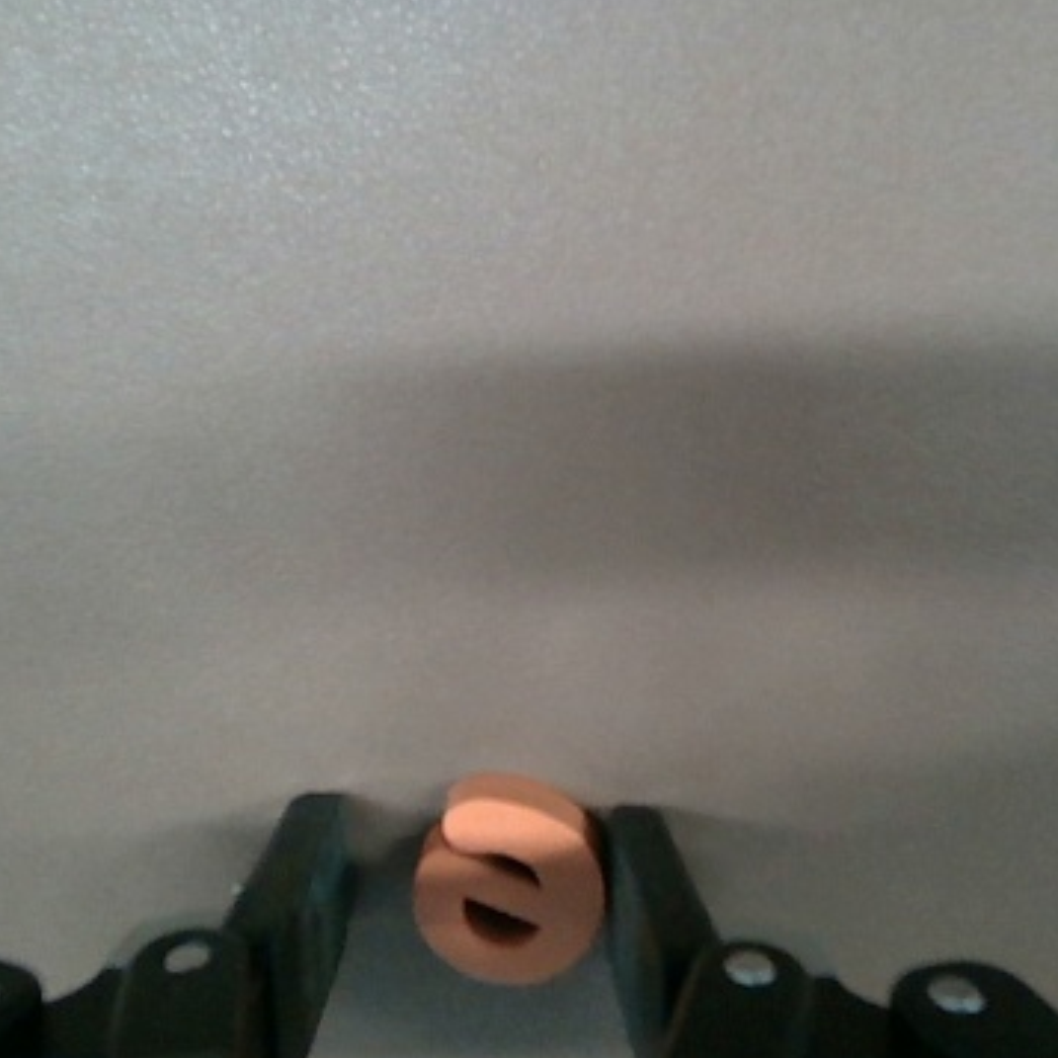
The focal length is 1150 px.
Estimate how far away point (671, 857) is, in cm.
14.1
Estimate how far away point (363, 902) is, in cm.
15.8
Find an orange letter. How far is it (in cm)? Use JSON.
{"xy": [511, 893], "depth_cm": 14.8}
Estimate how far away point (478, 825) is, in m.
0.147
